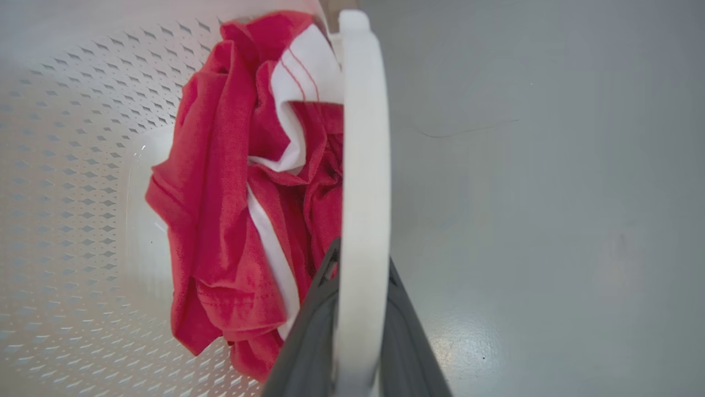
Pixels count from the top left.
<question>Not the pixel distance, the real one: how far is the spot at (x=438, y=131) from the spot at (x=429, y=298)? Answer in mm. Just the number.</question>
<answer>126</answer>
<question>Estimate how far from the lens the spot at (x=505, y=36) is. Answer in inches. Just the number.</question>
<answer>7.6</answer>
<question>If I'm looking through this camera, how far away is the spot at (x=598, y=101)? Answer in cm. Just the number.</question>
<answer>18.0</answer>
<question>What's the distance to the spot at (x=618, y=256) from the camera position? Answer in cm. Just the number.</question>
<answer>17.8</answer>
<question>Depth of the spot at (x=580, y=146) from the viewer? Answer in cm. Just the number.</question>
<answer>18.3</answer>
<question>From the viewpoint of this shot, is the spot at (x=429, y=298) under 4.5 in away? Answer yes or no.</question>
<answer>no</answer>
